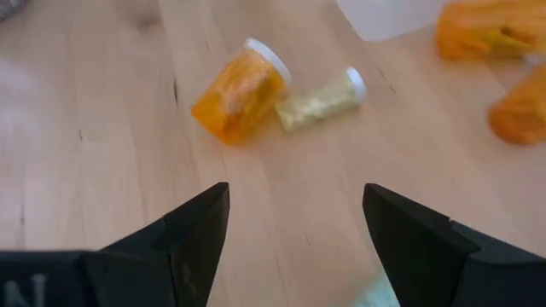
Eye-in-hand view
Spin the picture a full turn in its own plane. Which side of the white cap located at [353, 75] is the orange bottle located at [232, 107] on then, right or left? Left.
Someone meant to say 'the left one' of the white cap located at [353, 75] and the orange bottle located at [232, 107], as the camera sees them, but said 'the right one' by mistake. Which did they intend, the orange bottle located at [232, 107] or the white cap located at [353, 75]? The orange bottle.
